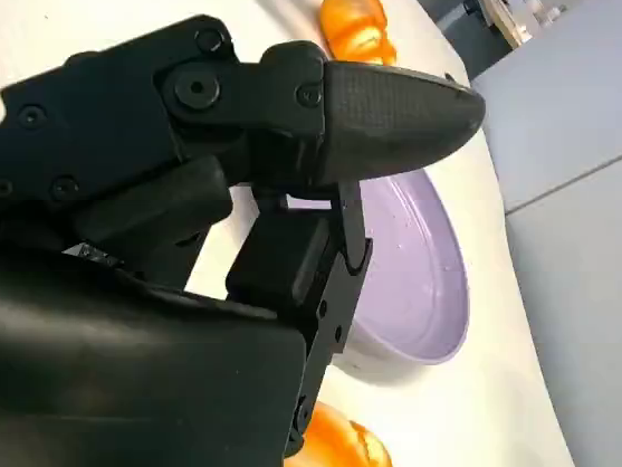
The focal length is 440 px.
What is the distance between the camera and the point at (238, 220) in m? Roughly 0.215 m from the viewpoint.
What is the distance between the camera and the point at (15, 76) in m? It's about 0.163 m away.
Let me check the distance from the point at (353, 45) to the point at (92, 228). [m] About 0.365 m apart.
